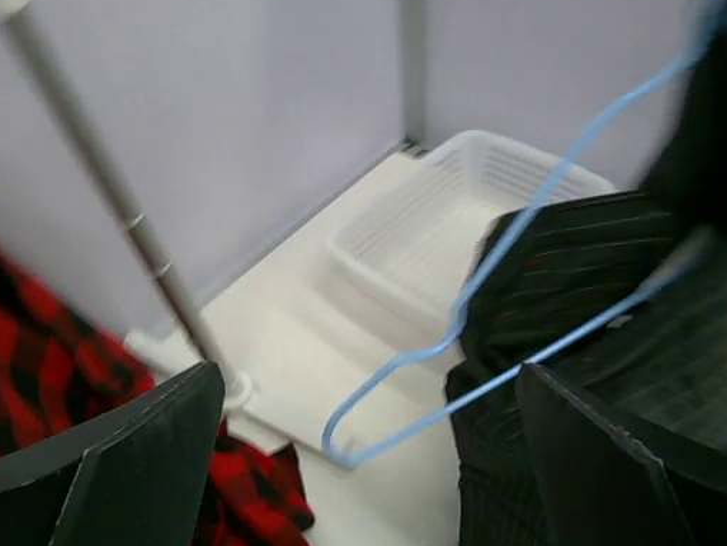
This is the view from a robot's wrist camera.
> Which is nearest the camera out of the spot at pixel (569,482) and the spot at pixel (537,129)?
the spot at pixel (569,482)
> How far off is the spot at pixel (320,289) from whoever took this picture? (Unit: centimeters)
82.2 cm
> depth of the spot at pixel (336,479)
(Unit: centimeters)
61.6 cm
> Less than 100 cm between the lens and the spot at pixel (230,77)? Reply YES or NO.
YES
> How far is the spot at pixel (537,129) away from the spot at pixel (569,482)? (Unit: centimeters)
90.1 cm
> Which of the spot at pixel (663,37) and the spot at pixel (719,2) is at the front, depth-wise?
the spot at pixel (719,2)
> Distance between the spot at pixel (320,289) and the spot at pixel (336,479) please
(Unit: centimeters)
29.4 cm
